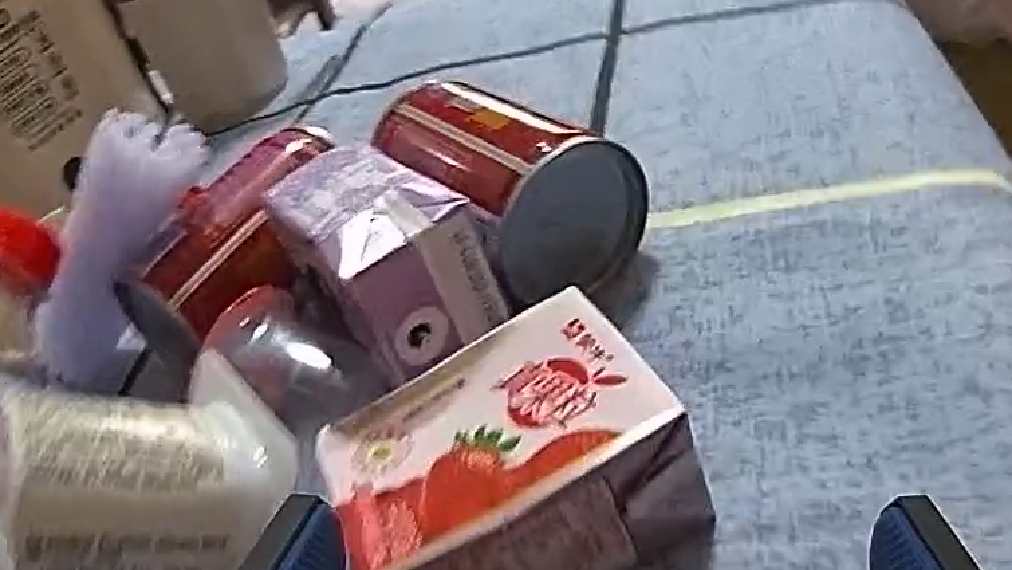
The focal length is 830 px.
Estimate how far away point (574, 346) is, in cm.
17.3
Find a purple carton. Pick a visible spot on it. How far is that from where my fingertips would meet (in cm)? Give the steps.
Where the fingertips would meet: at (609, 526), depth ≈ 12.9 cm
Purple carton: at (388, 239), depth ≈ 19.2 cm
Forward = object depth - fingertip depth = 19.2 - 12.9 = 6.3 cm
Right of the fingertips ≈ -5.2 cm
Down from the fingertips ≈ -5.0 cm
Total distance = sqrt(forward^2 + right^2 + down^2) = sqrt(6.3^2 + (-5.2)^2 + (-5.0)^2) = 9.6 cm
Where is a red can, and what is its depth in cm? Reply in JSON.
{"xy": [566, 197], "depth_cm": 21.7}
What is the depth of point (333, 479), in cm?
16.3
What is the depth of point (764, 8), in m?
0.36
